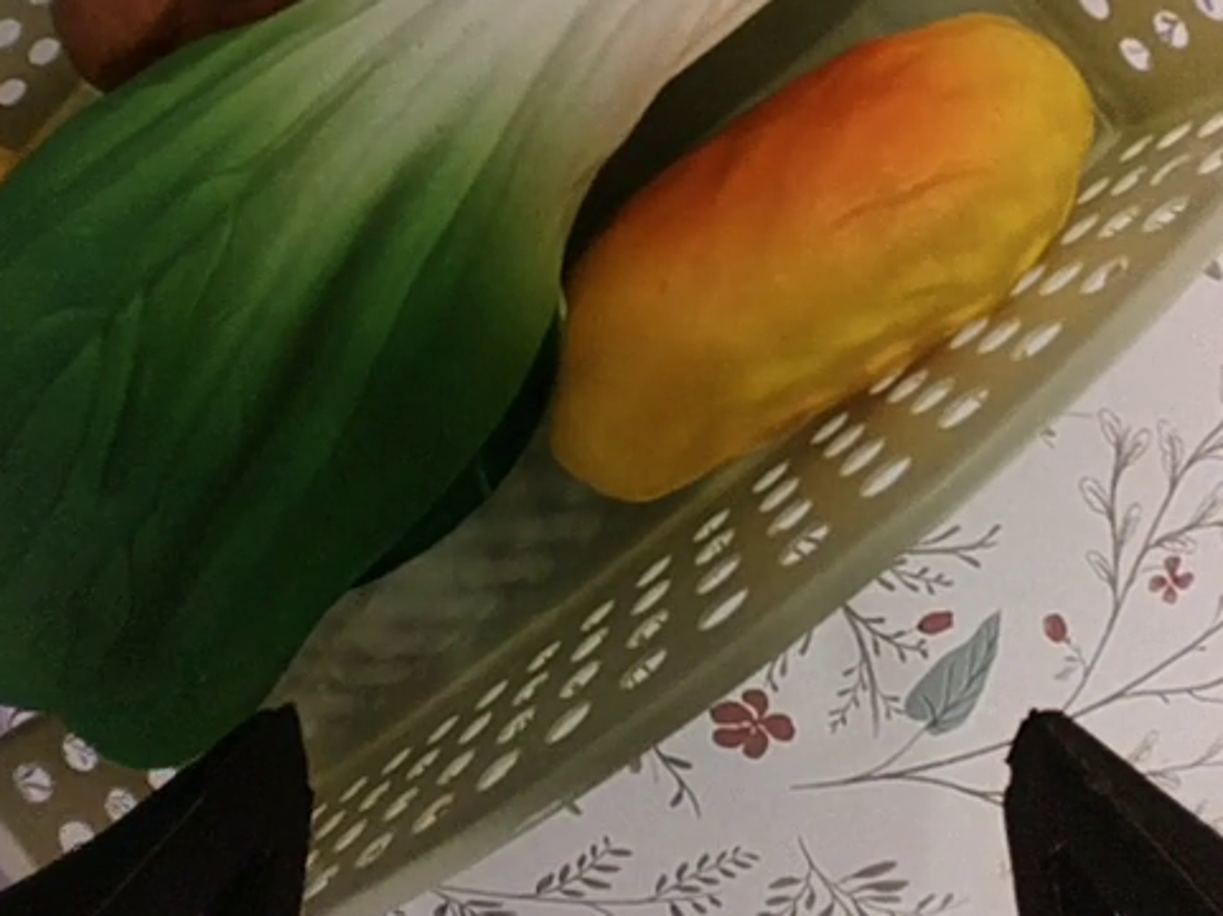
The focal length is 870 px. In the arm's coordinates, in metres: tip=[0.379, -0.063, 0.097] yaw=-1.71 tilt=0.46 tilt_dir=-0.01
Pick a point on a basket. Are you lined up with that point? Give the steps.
Basket: at (575, 576)
Spot straight below the gripper: (666, 721)
Error right in the image ≈ -0.025 m
Error up in the image ≈ -0.001 m
Image right, in the arm's axes = (cos(yaw), sin(yaw)) = (cos(-1.71), sin(-1.71)) = (-0.139, -0.990)
Image up, in the arm's axes = (-sin(yaw), cos(yaw)) = (0.990, -0.139)
Move = error right · image right + error up · image up = -0.025 · (-0.139, -0.990) + (-0.001) · (0.990, -0.139) = (0.002, 0.025) m
New position = tip + move = (0.379, -0.063) + (0.002, 0.025) = (0.381, -0.038) m
Length of the move = √(0.002² + 0.025²) = 0.025 m
Lined up (within 0.02 m)? 0.025 ≥ 0.02, so no
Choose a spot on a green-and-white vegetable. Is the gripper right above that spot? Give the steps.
Green-and-white vegetable: at (232, 329)
Spot straight below the gripper: (666, 721)
Error right in the image ≈ -0.058 m
Error up in the image ≈ 0.052 m
Image right, in the arm's axes = (cos(yaw), sin(yaw)) = (cos(-1.71), sin(-1.71)) = (-0.139, -0.990)
Image up, in the arm's axes = (-sin(yaw), cos(yaw)) = (0.990, -0.139)
Move = error right · image right + error up · image up = -0.058 · (-0.139, -0.990) + 0.052 · (0.990, -0.139) = (0.060, 0.050) m
New position = tip + move = (0.379, -0.063) + (0.060, 0.050) = (0.439, -0.013) m
Length of the move = √(0.060² + 0.050²) = 0.078 m
Lined up (within 0.02 m)? 0.078 ≥ 0.02, so no
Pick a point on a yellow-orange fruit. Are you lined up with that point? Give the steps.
Yellow-orange fruit: at (863, 215)
Spot straight below the gripper: (666, 721)
Error right in the image ≈ 0.030 m
Error up in the image ≈ 0.070 m
Image right, in the arm's axes = (cos(yaw), sin(yaw)) = (cos(-1.71), sin(-1.71)) = (-0.139, -0.990)
Image up, in the arm's axes = (-sin(yaw), cos(yaw)) = (0.990, -0.139)
Move = error right · image right + error up · image up = 0.030 · (-0.139, -0.990) + 0.070 · (0.990, -0.139) = (0.065, -0.039) m
New position = tip + move = (0.379, -0.063) + (0.065, -0.039) = (0.444, -0.102) m
Length of the move = √(0.065² + (-0.039)²) = 0.076 m
Lined up (within 0.02 m)? 0.076 ≥ 0.02, so no
